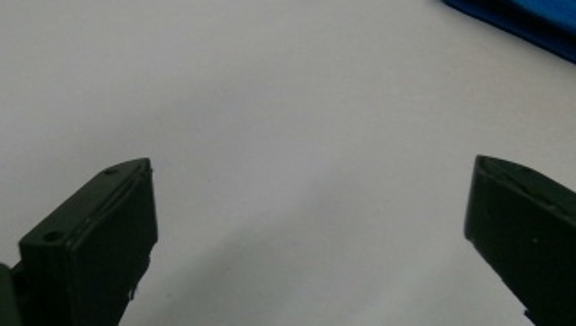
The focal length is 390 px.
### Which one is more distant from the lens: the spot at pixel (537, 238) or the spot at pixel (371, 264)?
spot at pixel (371, 264)

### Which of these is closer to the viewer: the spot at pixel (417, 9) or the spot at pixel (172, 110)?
spot at pixel (172, 110)

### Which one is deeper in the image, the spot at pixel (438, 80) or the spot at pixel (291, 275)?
spot at pixel (438, 80)

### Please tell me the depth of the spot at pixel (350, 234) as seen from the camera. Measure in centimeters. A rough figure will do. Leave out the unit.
15

